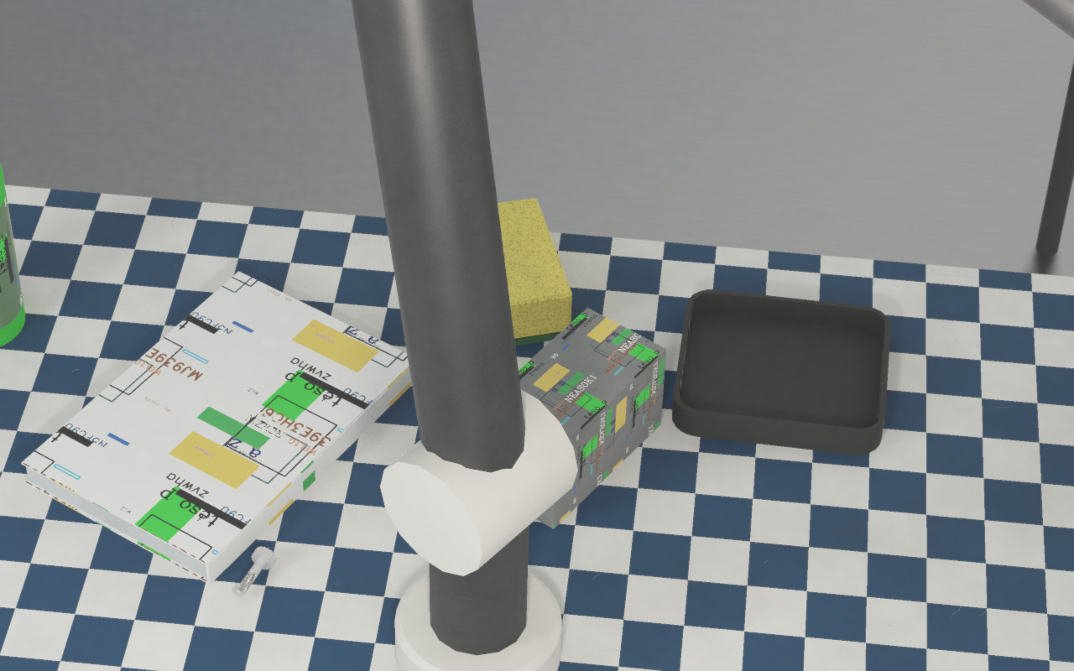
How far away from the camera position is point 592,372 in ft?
5.292

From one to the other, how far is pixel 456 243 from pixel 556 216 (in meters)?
1.965

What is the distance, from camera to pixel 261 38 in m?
3.516

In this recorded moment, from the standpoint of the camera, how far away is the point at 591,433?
1.594 m

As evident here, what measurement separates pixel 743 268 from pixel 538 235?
149mm

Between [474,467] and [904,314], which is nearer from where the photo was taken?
[474,467]

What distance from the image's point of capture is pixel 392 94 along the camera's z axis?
1.246 m

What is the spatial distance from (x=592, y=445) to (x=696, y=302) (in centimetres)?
18.1

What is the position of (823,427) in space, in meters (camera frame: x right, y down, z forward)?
(0.183, 0.059, 1.651)

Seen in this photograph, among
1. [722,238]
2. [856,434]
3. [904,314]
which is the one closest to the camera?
[856,434]

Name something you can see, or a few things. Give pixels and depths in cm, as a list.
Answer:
- bolt (260, 562): 157.3 cm
- book (221, 425): 164.5 cm

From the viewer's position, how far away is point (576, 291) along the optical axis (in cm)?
177.0

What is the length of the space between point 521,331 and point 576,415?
14.9cm

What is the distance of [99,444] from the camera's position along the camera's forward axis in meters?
1.631

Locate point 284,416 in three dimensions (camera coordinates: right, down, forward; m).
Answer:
(-0.161, 0.052, 1.652)

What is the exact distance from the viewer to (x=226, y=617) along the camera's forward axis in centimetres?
155.4

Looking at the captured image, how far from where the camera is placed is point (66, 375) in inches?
66.98
